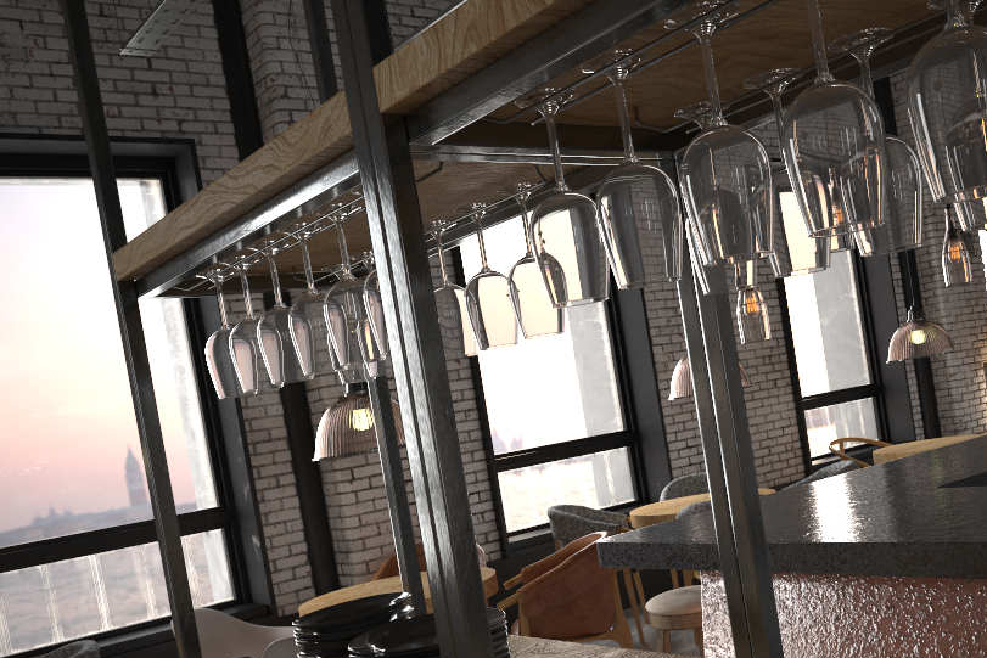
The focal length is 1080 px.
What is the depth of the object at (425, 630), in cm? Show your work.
Endpoints: (351, 641), (506, 626)
Real span ≈ 30.1 cm
Span in pixels = √((506 − 351)² + (641 − 626)²) = 156 px
Distance from the camera = focal length × real span / span in pixels = 1080 × 30.1 / 156 = 208.4 cm
